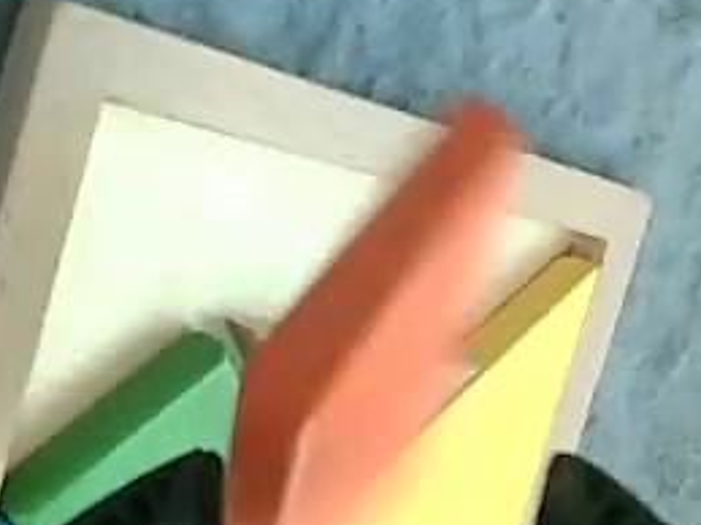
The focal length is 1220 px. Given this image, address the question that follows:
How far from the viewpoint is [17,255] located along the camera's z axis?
5.47 inches

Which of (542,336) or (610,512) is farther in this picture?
(542,336)

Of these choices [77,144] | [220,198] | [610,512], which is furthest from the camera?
[220,198]

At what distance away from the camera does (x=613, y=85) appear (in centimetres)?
21.8

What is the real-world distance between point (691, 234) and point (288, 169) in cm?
11.1

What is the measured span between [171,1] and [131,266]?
0.112 ft

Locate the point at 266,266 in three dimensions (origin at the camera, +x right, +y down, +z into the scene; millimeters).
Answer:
(-12, 1, 171)

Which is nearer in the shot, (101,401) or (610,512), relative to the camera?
(610,512)

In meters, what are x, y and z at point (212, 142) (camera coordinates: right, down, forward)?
(-0.018, -0.016, 0.157)

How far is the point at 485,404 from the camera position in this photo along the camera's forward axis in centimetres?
20.2

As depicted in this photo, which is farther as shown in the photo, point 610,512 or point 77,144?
point 77,144

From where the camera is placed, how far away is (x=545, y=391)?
212 mm

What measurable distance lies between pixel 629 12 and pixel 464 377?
0.235ft

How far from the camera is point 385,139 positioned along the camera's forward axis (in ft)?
0.570

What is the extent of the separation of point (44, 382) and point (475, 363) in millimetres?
76

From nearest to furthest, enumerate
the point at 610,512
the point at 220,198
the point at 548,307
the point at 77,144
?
1. the point at 610,512
2. the point at 77,144
3. the point at 220,198
4. the point at 548,307

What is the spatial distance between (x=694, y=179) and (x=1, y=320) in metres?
0.151

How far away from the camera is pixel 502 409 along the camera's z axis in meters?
0.205

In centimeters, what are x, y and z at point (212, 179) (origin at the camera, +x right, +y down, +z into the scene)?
(-1.8, -1.1, 16.0)

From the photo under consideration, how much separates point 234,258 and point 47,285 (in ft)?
0.104

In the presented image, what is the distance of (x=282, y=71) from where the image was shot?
168 millimetres

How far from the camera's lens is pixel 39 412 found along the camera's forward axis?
0.500 ft

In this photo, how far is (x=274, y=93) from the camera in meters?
0.158
